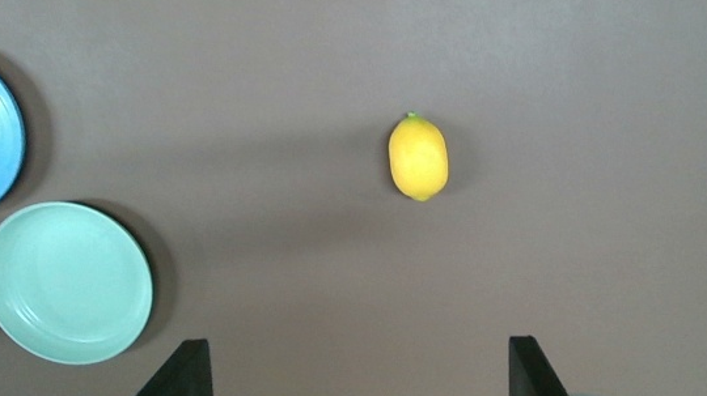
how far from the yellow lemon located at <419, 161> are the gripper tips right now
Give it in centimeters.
35cm
